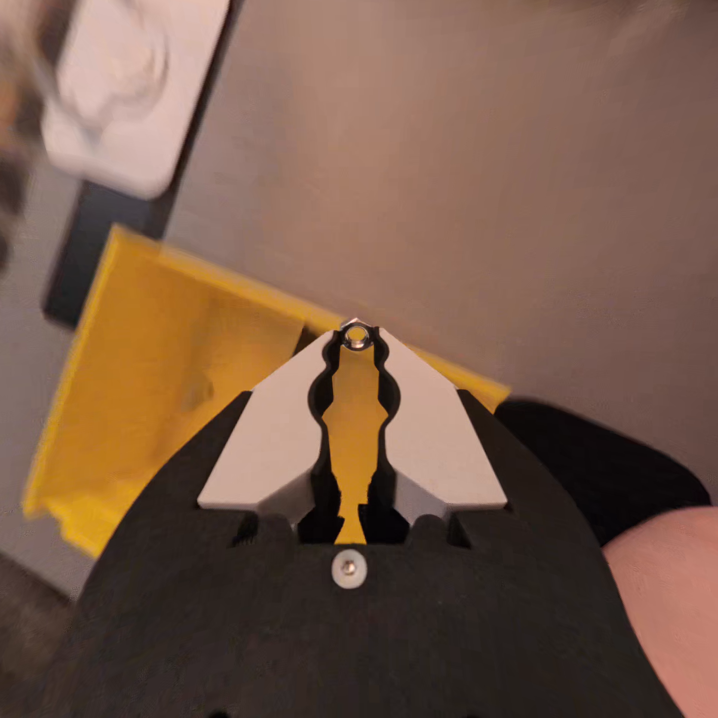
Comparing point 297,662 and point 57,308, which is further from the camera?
point 57,308

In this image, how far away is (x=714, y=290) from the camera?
243 millimetres

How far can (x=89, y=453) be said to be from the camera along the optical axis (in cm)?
24.9

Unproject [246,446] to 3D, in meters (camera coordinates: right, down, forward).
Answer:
(-0.028, 0.022, 0.077)

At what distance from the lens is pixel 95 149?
1.059 ft

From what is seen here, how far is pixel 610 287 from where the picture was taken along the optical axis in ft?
0.837

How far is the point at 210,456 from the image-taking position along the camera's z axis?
74 mm

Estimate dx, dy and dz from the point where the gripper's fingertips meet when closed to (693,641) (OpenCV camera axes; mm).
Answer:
(247, 222, 69)

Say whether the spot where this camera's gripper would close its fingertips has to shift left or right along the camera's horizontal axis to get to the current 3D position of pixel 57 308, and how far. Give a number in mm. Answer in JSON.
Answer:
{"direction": "left", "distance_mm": 338}

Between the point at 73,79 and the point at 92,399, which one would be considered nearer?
the point at 92,399

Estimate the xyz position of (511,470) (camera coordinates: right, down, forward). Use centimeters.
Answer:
(3.5, 2.6, 7.0)

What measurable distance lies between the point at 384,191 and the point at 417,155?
0.044 m

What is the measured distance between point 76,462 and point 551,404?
0.396 meters

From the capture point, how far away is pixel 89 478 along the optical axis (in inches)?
10.06

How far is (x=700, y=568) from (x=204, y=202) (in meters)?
0.530

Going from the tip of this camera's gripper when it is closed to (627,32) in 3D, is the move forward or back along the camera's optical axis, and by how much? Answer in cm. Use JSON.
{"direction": "forward", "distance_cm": 9.8}

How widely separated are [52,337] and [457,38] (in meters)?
0.513

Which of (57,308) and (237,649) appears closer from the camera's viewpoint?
(237,649)

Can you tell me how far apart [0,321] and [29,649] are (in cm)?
177.8

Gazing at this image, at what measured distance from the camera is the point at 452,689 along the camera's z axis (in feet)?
0.127

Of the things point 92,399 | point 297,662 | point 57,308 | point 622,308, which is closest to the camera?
point 297,662

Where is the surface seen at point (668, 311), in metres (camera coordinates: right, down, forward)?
(0.256, -0.039, 0.249)

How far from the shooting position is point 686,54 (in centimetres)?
24.5

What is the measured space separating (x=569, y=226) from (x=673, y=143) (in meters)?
0.099

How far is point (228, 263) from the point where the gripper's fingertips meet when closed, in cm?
22.0

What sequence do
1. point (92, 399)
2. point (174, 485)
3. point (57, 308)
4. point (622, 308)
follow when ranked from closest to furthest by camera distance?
point (174, 485)
point (92, 399)
point (622, 308)
point (57, 308)

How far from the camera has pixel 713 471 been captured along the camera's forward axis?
243mm
